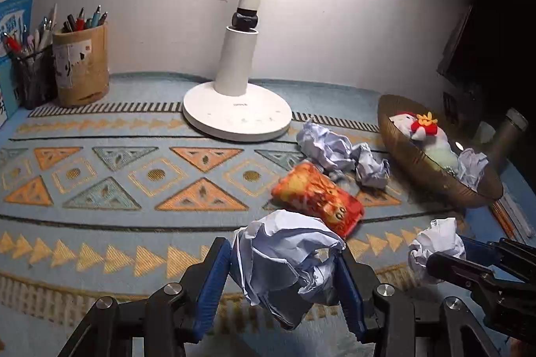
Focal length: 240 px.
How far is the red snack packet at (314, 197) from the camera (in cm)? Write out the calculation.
True size ≈ 8.1 cm
Endpoints: (286, 175), (353, 228)
Size in pixels = √((353 - 286)² + (228 - 175)²) = 85 px
Distance = focal length × true size / size in pixels = 240 × 8.1 / 85 = 22.9 cm
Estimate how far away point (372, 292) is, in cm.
7.3
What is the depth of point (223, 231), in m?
0.197
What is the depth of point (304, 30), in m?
0.356
